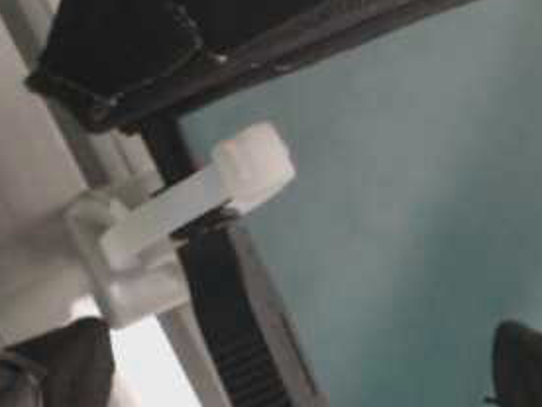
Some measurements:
- What's the distance from my viewpoint to the spot at pixel (431, 293)?
- 23.8 centimeters.
- I'm checking: the spot at pixel (97, 160) further than 10 centimeters from the camera? Return a boolean.
- True
- At what distance from the camera does the spot at pixel (158, 142) appear?
- 15.5 centimeters.
- Say the depth of the spot at pixel (474, 301).
- 24.2 centimeters.
